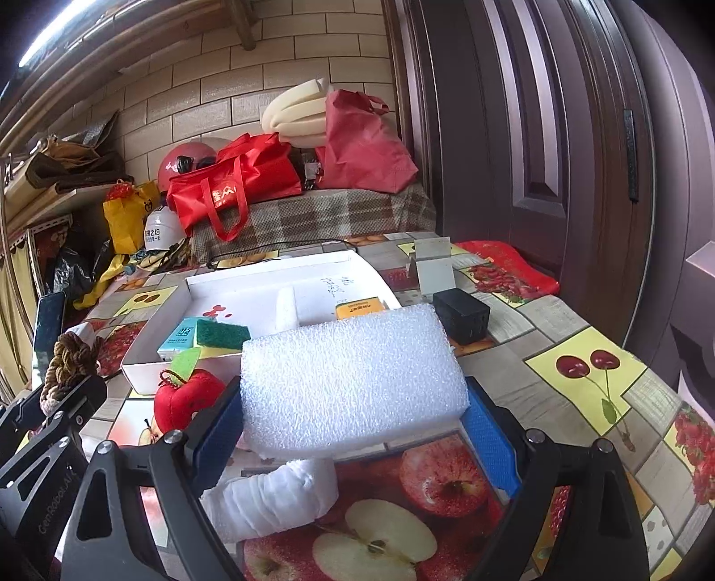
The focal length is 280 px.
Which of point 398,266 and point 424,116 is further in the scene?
point 424,116

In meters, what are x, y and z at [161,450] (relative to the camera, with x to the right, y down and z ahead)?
(-0.055, 0.042, 0.056)

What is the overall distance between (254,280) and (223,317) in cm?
9.9

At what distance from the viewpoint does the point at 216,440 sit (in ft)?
0.24

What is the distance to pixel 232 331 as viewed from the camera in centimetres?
25.5

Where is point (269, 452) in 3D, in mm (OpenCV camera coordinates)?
(-31, 54, 86)

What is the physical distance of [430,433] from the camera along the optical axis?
0.587 ft

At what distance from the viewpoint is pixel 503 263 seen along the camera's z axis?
66.4cm

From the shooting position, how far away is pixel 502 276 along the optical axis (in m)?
0.40

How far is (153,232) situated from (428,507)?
1010 mm

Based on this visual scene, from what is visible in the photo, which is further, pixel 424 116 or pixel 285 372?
pixel 424 116

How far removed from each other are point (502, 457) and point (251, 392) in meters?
0.09

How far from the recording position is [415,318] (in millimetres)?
117

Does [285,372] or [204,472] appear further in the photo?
[285,372]

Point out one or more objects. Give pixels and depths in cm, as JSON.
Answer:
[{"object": "red plush apple", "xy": [188, 400], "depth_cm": 15.9}, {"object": "small stand", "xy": [434, 268], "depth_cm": 37.8}, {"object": "black cube", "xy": [460, 315], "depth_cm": 26.1}, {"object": "tissue pack", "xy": [179, 342], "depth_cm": 24.9}, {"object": "white foam block", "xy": [353, 376], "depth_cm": 10.1}, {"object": "white cloth roll", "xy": [277, 496], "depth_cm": 10.9}]

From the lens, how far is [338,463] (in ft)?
0.54

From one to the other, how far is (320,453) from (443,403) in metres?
0.05

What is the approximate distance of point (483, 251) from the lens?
0.72 m
